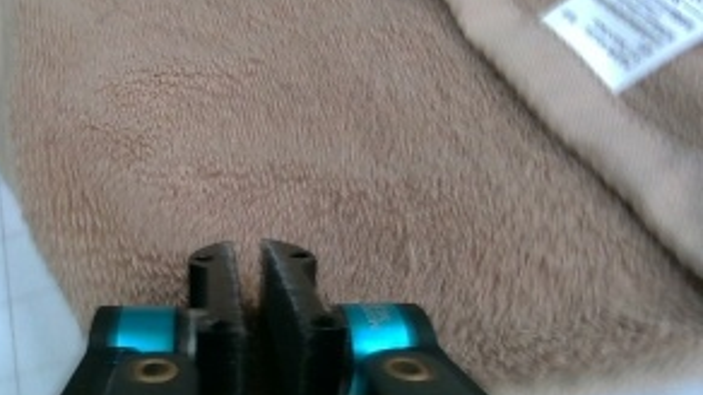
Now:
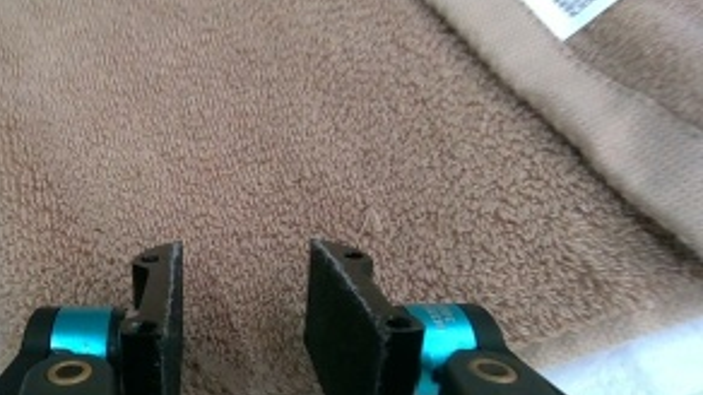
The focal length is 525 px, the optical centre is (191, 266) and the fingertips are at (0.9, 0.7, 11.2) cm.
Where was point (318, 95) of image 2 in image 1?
[360, 135]
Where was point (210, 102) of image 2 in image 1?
[251, 134]
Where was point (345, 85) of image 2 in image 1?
[388, 127]
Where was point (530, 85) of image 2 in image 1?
[581, 137]
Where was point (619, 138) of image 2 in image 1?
[674, 197]
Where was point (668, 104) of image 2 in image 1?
out of view
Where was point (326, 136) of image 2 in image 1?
[368, 176]
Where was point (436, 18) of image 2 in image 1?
[485, 64]
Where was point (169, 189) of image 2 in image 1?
[206, 212]
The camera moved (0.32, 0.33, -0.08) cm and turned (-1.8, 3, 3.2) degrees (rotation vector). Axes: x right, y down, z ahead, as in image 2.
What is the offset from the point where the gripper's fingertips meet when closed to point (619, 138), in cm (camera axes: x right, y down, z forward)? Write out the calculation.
Match in image 1: (674, 197)
Lens distortion: too large to triangulate
Depth ≈ 11.9 cm
Right of the camera = (x - centre x) · depth / focal length = (619 - 191) · 11.9 / 525 = 9.7 cm
Down from the camera = (y - centre y) · depth / focal length = (138 - 266) · 11.9 / 525 = -2.9 cm
Offset = (right, down, depth) - fingertips = (9.7, -2.9, 11.9) - (0.9, 0.7, 11.2) = (8.8, -3.6, 0.7) cm
If I closed now, would that point be between the fingertips? no
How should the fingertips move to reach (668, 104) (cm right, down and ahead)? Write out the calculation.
Match in image 1: out of view, so can't triangulate
Depth ≈ 12.1 cm
Right of the camera = (x - centre x) · depth / focal length = (668 - 191) · 12.1 / 525 = 11.0 cm
Down from the camera = (y - centre y) · depth / focal length = (104 - 266) · 12.1 / 525 = -3.7 cm
Offset = (right, down, depth) - fingertips = (11.0, -3.7, 12.1) - (0.9, 0.7, 11.2) = (10.1, -4.4, 0.9) cm
If I closed now, would that point be between the fingertips? no
